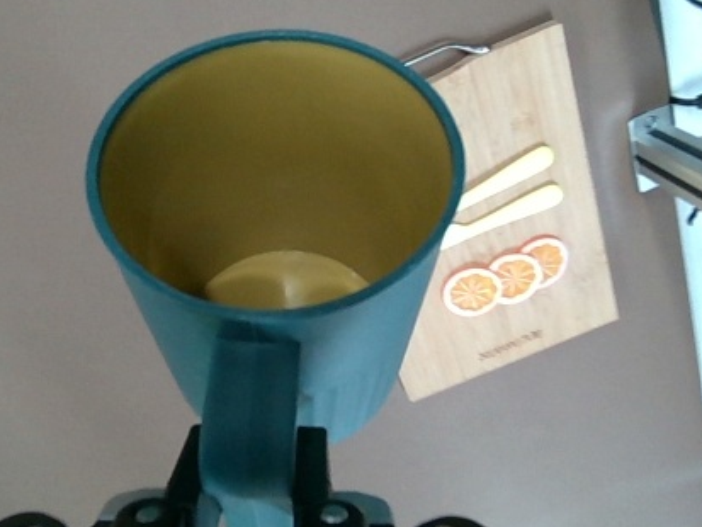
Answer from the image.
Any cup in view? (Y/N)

Y.

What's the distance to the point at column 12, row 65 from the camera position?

Roughly 49.7 centimeters.

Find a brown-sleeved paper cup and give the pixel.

Not in view.

